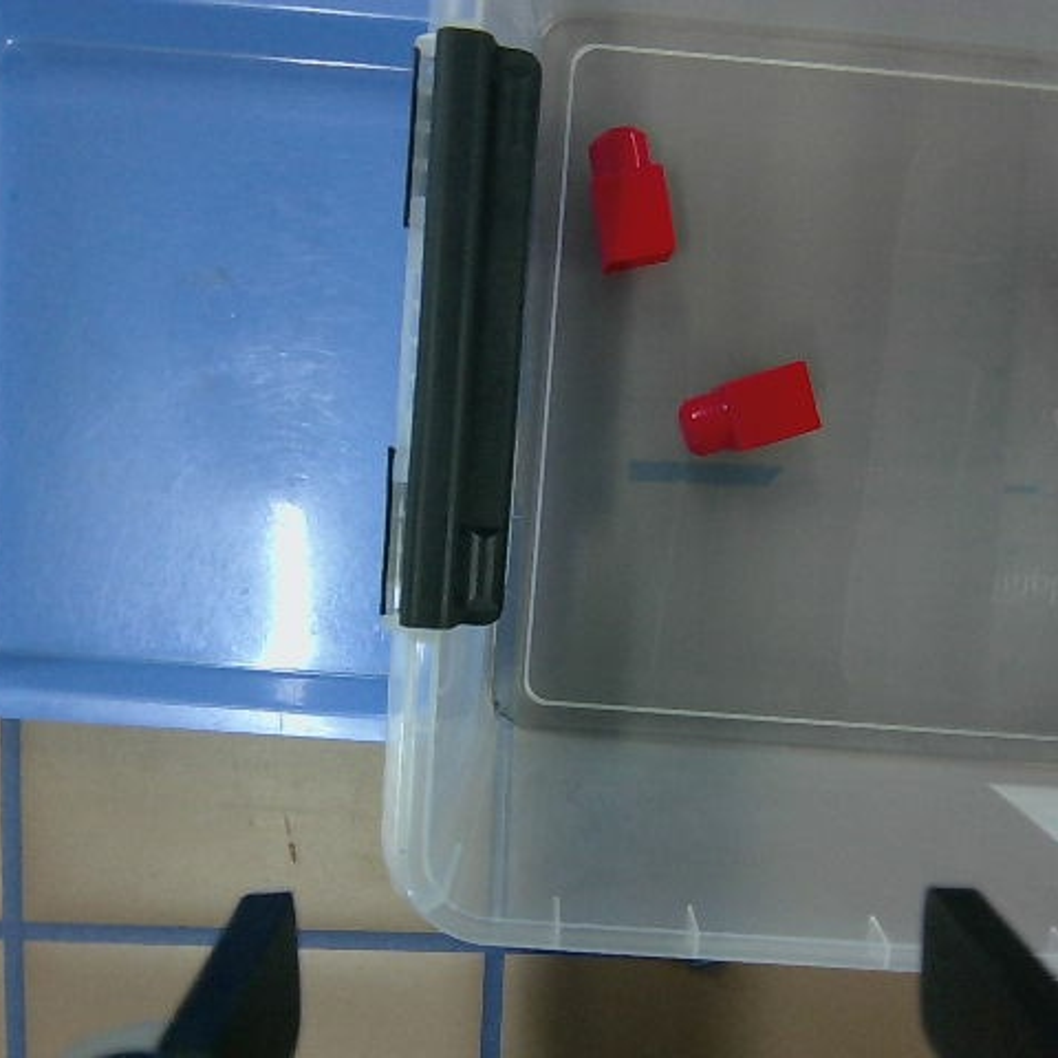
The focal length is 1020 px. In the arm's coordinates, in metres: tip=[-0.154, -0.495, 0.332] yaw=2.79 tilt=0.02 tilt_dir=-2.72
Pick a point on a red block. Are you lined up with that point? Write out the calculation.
Red block: at (631, 186)
Where the gripper would land: (555, 587)
Offset right in the image ~ 0.034 m
Offset up in the image ~ 0.181 m
Image right, in the arm's axes = (cos(yaw), sin(yaw)) = (cos(2.79), sin(2.79)) = (-0.939, 0.344)
Image up, in the arm's axes = (-sin(yaw), cos(yaw)) = (-0.344, -0.939)
Move = offset right * image right + offset up * image up = 0.034 * (-0.939, 0.344) + 0.181 * (-0.344, -0.939) = (-0.094, -0.158) m
Goal = tip + move = (-0.154, -0.495) + (-0.094, -0.158) = (-0.248, -0.653) m
Length of the move = sqrt((-0.094)**2 + (-0.158)**2) = 0.184 m
Lined up (within 0.02 m)? 0.184 >= 0.02, so no
